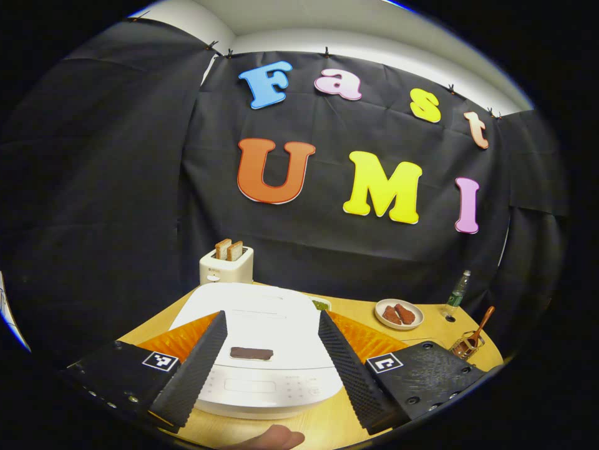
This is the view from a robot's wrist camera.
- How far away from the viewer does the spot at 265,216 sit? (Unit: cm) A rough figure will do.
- I'd estimate 74 centimetres.
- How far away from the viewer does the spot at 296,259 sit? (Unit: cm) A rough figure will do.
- I'd estimate 75 centimetres.
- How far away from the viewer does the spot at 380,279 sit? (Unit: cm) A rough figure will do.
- I'd estimate 76 centimetres.
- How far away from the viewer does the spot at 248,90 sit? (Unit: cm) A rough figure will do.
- I'd estimate 68 centimetres.
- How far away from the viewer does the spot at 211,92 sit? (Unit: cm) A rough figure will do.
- I'd estimate 66 centimetres.
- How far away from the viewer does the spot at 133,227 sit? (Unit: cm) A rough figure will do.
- I'd estimate 52 centimetres.
